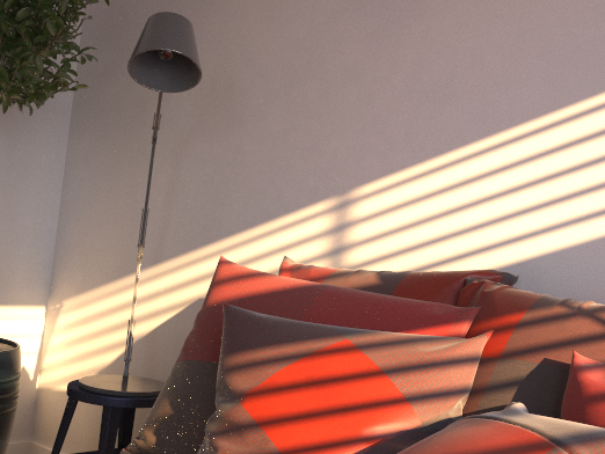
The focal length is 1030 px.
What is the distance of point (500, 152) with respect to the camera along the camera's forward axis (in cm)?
275

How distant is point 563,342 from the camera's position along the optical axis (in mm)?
2184

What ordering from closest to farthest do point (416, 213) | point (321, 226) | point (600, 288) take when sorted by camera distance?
point (600, 288)
point (416, 213)
point (321, 226)

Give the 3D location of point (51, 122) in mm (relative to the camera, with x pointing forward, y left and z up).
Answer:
(4138, 971, 410)

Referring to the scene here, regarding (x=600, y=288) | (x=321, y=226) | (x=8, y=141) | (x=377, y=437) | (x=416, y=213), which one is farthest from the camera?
(x=8, y=141)

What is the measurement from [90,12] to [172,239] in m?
1.06

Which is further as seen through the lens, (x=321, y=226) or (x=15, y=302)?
(x=15, y=302)

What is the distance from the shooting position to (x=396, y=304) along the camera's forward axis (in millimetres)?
2419

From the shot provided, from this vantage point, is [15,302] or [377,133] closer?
[377,133]

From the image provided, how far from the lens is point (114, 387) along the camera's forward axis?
3297mm

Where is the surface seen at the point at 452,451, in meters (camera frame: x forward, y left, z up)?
(1.67, -0.25, -0.37)

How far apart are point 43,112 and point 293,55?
1.24m

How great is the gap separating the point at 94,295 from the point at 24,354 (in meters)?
0.41

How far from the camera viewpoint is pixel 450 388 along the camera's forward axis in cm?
214

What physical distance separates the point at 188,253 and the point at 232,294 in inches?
42.2

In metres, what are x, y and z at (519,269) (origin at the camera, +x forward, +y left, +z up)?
(2.68, -0.58, -0.11)

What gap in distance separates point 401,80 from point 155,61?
703 mm

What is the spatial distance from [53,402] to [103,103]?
3.86 feet

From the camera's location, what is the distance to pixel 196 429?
235cm

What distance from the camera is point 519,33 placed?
273cm

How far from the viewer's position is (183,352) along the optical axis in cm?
255

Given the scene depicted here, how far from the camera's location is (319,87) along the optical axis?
3.25m

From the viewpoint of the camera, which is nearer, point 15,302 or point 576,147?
point 576,147
